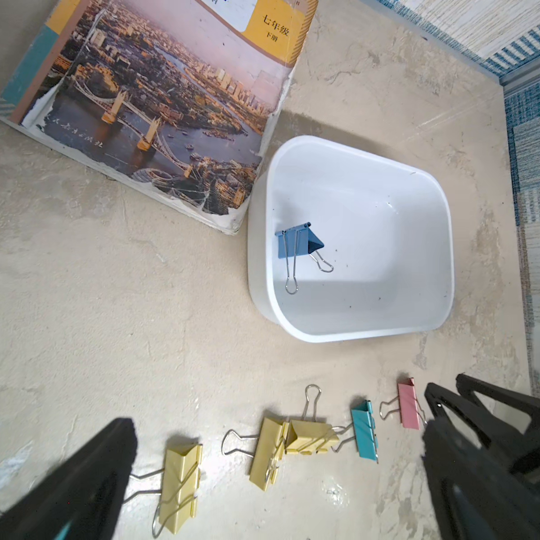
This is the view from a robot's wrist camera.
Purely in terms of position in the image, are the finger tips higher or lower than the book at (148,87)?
lower
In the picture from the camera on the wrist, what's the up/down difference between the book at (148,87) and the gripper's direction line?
3.8 inches up
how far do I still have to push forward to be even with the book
around 8.2 inches
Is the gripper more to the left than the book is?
no
